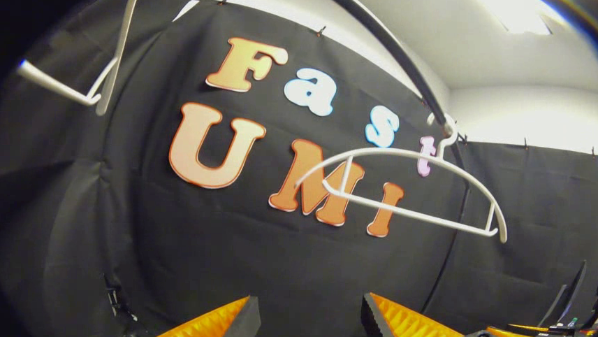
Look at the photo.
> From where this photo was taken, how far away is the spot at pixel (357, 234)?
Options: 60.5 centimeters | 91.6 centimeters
91.6 centimeters
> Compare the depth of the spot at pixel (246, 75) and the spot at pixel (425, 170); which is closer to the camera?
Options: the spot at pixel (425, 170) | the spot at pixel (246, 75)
the spot at pixel (246, 75)
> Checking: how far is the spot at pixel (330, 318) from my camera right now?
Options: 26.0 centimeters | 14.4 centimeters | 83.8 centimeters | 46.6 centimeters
83.8 centimeters
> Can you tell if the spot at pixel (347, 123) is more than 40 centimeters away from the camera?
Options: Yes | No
Yes
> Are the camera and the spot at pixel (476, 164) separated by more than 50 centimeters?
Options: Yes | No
Yes
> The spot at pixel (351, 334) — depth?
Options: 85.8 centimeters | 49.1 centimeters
85.8 centimeters
